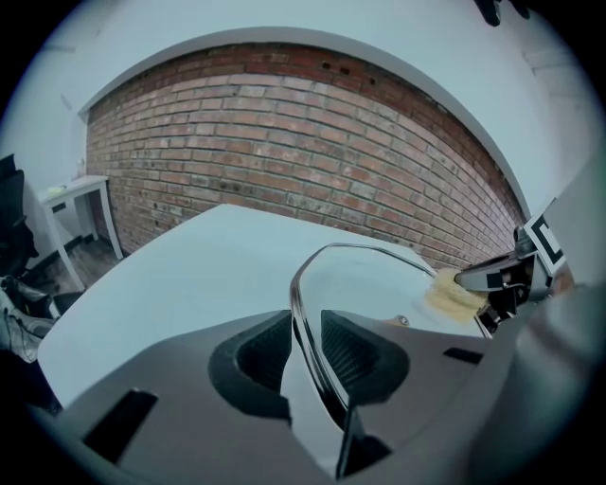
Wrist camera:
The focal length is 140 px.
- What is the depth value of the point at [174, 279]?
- 6.1 inches
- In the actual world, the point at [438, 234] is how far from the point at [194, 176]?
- 50.9 inches
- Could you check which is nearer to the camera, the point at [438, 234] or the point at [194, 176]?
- the point at [194, 176]
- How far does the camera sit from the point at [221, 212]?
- 15.6 inches
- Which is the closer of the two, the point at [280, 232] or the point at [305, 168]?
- the point at [280, 232]
